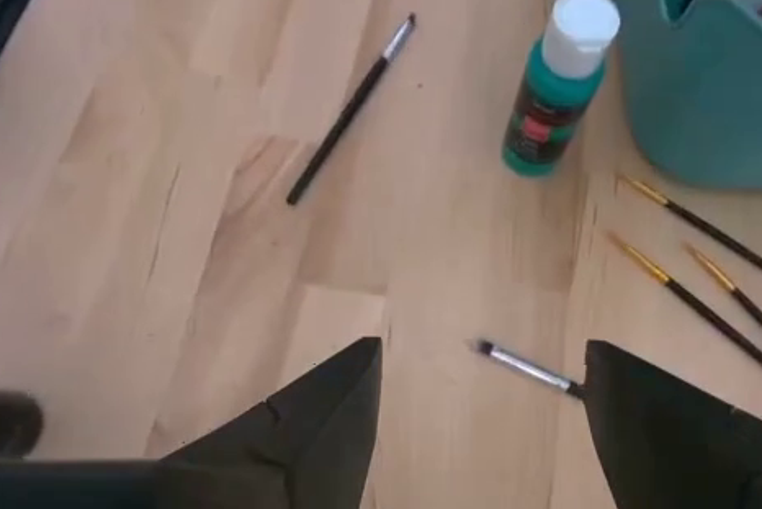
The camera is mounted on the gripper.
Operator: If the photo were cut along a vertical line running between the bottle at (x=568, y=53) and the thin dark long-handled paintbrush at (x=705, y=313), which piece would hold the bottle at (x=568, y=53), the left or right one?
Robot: left
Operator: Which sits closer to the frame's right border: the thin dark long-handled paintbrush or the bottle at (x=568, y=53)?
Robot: the thin dark long-handled paintbrush
